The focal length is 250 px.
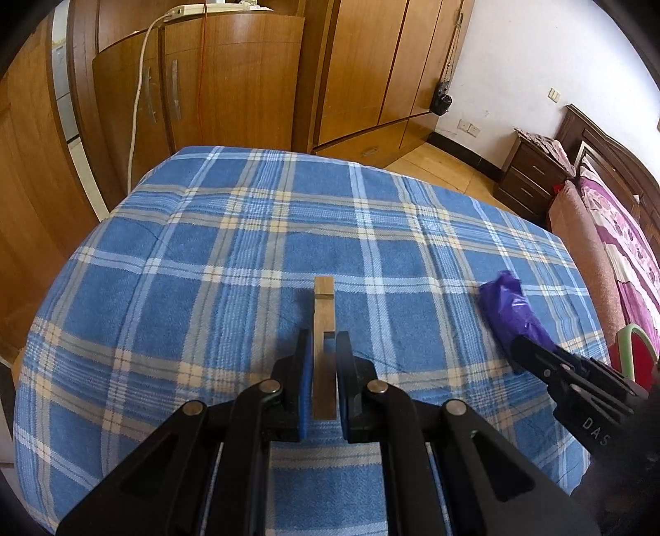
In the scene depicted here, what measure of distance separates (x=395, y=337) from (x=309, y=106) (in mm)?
672

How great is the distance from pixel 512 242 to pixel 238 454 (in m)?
0.306

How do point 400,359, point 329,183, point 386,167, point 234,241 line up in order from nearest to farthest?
point 400,359 < point 234,241 < point 329,183 < point 386,167

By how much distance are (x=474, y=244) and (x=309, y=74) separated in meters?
0.611

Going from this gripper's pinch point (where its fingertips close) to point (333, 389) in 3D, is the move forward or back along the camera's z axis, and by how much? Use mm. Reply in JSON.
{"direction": "back", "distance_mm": 26}

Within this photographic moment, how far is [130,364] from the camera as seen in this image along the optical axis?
104 millimetres

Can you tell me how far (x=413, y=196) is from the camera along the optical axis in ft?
0.785

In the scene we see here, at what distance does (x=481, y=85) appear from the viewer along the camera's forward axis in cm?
124.2

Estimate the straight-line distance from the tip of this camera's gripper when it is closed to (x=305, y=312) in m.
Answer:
0.022

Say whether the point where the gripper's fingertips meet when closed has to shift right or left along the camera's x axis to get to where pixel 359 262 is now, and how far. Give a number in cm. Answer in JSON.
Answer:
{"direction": "right", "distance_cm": 2.3}

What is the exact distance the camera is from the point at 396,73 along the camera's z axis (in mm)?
744

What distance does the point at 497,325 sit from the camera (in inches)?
5.84

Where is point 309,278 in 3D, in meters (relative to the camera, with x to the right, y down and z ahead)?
(-0.011, 0.004, 0.160)

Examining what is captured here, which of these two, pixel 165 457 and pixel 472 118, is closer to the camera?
pixel 165 457

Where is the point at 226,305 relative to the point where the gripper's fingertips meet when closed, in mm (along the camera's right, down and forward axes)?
(-58, -16, 8)

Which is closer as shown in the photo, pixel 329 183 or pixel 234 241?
pixel 234 241

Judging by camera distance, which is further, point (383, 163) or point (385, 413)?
point (383, 163)

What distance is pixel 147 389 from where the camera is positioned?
9.9cm

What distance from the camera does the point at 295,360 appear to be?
0.095 metres

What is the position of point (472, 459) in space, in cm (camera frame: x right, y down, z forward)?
(3.6, 4.6, 4.2)

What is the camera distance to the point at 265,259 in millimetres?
163

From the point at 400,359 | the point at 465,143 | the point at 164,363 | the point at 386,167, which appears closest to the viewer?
the point at 164,363

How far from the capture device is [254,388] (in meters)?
0.077

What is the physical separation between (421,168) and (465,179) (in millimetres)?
375

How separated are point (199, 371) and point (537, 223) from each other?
2033 mm

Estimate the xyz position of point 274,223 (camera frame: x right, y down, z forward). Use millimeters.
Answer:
(-39, -37, 184)

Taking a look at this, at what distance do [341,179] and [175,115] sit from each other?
50.1cm
